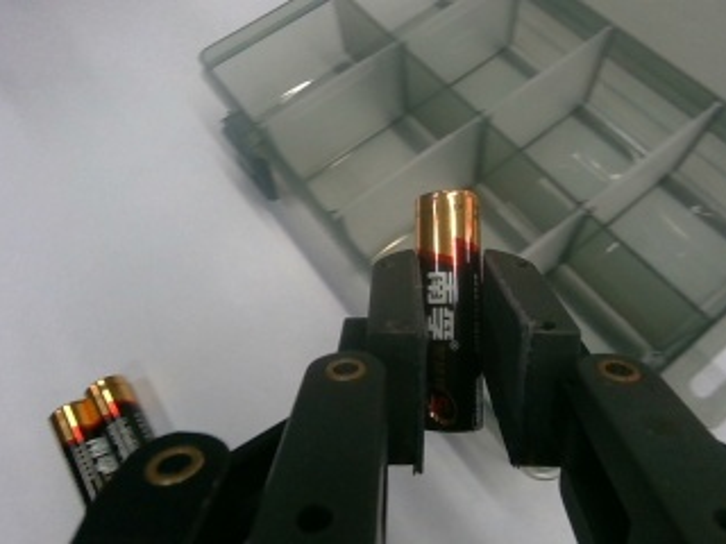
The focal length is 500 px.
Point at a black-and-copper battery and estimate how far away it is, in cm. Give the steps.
Pixel: (448, 223)
Opposite edges: (447, 191), (450, 429)
Size in the image = sqrt((450 - 447)^2 + (429 - 191)^2) = 238 px
Actual size: about 4.4 cm
Distance = focal length * actual size / size in the image = 500 * 4.4 / 238 = 9.2 cm
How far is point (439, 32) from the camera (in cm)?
20.0
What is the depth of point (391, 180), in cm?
16.3
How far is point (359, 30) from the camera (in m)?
0.21
